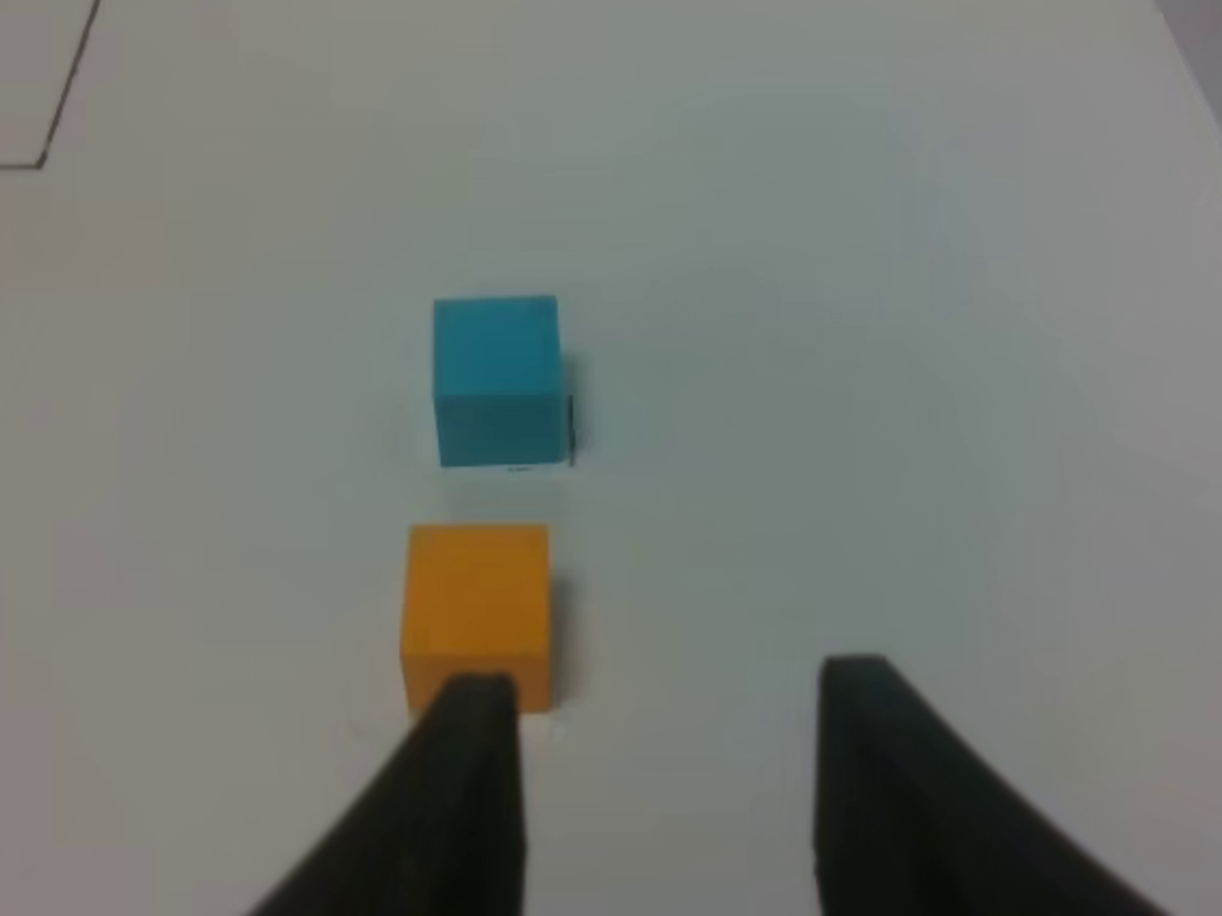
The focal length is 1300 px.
The blue block at (500, 363) measures 3.9 cm across.
From the blue block at (500, 363) to the orange block at (474, 578) it is 7.6 cm.
Along the camera's viewing axis, the blue block at (500, 363) is 40.6 cm out.
